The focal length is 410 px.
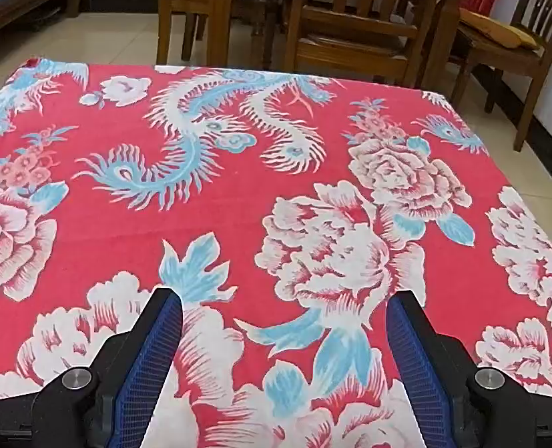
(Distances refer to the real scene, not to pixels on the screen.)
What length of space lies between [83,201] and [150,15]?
247.3 cm

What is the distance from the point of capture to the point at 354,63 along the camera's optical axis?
1037 millimetres

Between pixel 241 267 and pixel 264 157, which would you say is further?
pixel 264 157

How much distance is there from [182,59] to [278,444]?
6.135 feet

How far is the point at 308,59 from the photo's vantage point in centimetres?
104.2

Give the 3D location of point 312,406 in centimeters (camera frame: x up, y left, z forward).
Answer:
(-9.7, -1.9, 20.2)

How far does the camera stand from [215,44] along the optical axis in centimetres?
117.6

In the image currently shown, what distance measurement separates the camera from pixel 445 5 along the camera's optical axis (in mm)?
1050

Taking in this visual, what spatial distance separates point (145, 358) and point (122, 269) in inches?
6.92

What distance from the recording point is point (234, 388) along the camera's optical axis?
0.205 metres

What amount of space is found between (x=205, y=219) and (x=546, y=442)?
0.259 m

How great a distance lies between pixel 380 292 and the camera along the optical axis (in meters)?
0.263

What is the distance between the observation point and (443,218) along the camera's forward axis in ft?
1.073

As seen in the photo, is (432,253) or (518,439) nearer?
(518,439)

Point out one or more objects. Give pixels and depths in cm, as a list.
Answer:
- floral tablecloth (137,215): 28.7 cm

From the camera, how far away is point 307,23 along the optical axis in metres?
0.996

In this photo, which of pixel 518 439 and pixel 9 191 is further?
pixel 9 191

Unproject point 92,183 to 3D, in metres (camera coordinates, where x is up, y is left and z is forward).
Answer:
(0.030, 0.146, 0.304)
